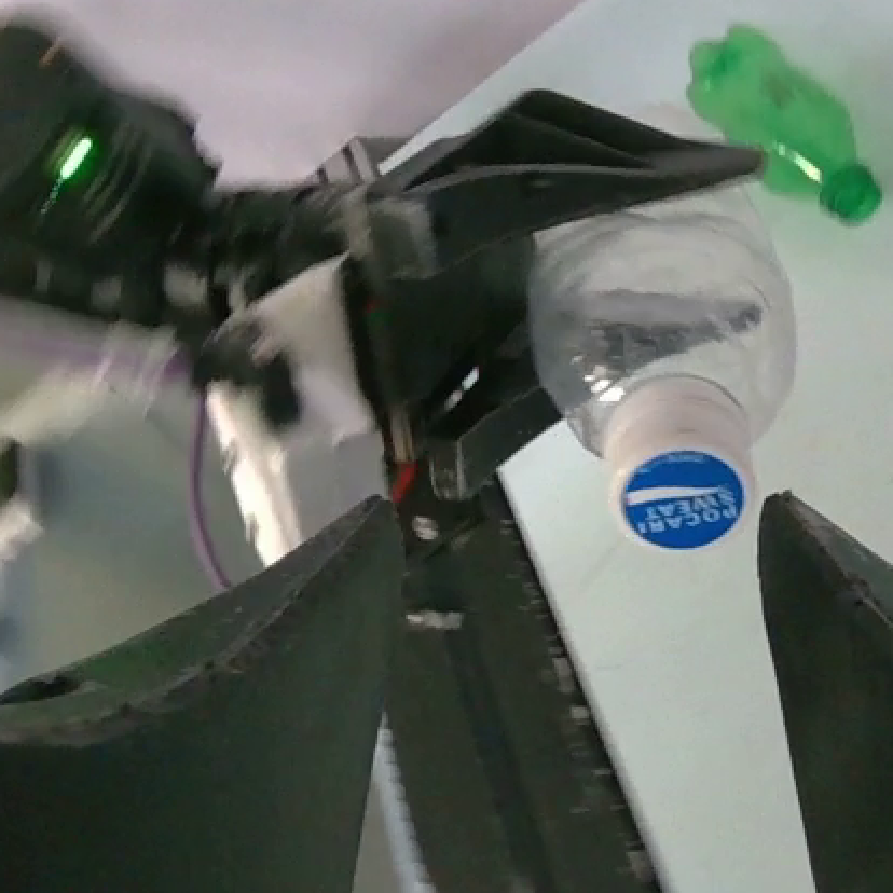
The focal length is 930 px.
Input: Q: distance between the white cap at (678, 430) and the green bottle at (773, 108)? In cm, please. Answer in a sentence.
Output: A straight line from the white cap at (678, 430) to the green bottle at (773, 108) would be 37.6 cm long.
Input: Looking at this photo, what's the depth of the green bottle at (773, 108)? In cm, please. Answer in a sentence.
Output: The camera is separated from the green bottle at (773, 108) by 50.9 cm.
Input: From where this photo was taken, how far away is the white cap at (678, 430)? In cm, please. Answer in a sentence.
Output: From where the picture was taken, the white cap at (678, 430) is about 18.2 cm away.
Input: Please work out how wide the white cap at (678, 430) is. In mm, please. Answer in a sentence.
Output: The breadth of the white cap at (678, 430) is about 27 mm.
